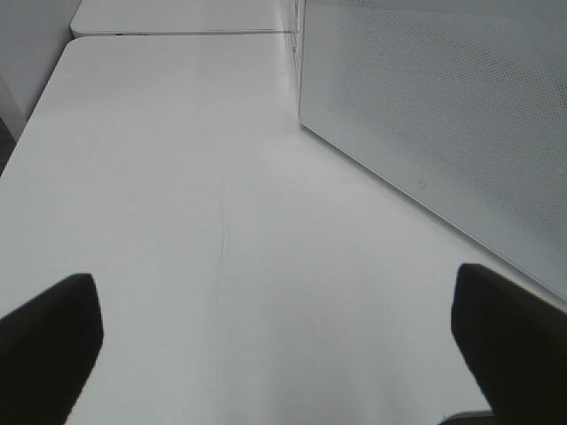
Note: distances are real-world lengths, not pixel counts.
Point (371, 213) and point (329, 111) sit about 14.0 cm from each other.
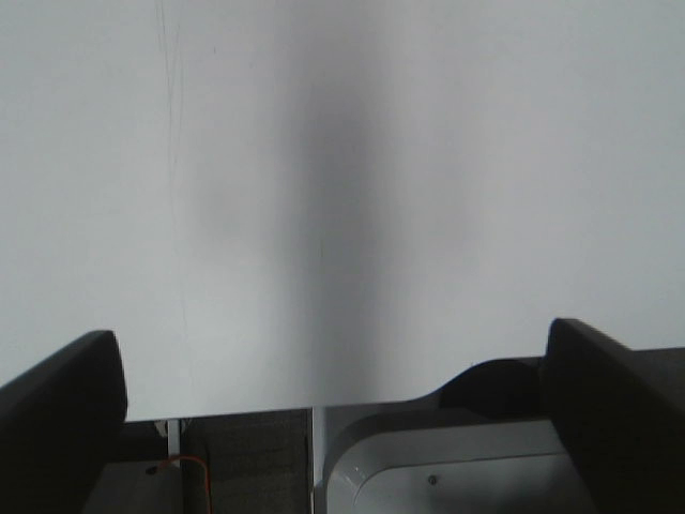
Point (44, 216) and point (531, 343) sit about 29.8 cm from each other.
